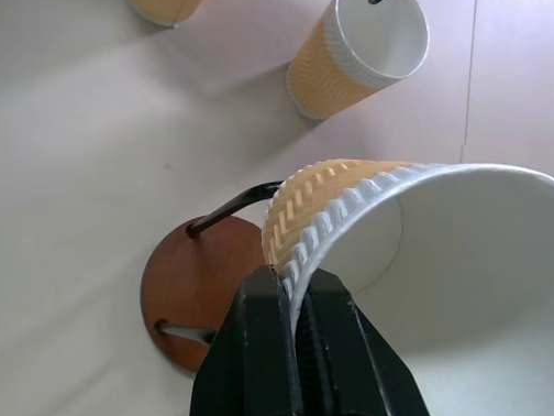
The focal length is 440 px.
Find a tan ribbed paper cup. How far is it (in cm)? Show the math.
Location: (331, 74)
Edges: (287, 74), (419, 5)
Apparent span = √((419 - 287)² + (74 - 5)²) = 149 px
Real span ≈ 10.1 cm
Depth = focal length × real span / apparent span = 440 × 10.1 / 149 = 29.8 cm
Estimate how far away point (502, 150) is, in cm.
44.6
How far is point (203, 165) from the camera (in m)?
0.31
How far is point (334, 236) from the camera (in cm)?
7.7
